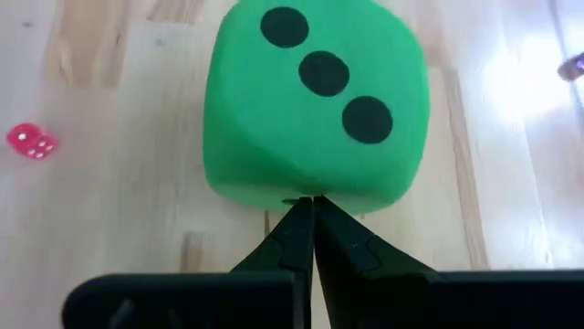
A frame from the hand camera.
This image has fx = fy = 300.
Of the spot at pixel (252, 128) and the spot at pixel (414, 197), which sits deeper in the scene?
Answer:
The spot at pixel (414, 197).
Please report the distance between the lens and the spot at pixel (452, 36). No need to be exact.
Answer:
Around 0.21 m.
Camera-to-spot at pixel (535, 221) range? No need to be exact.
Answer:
Around 0.18 m.
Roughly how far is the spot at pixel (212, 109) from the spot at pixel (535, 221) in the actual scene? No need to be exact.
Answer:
Around 0.21 m.
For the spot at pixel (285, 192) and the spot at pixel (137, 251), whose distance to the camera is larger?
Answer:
The spot at pixel (137, 251).
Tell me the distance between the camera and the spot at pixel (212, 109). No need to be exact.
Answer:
Around 0.10 m.
